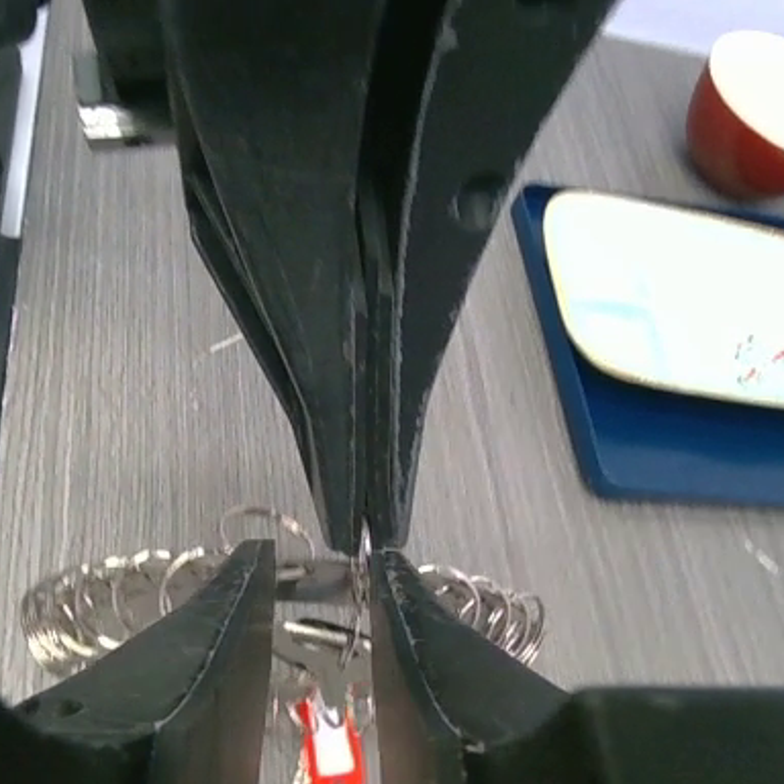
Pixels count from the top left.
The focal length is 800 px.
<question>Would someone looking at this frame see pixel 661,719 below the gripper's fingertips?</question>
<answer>yes</answer>
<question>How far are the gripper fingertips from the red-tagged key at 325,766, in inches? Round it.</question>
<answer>7</answer>
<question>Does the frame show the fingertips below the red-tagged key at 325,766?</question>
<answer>no</answer>
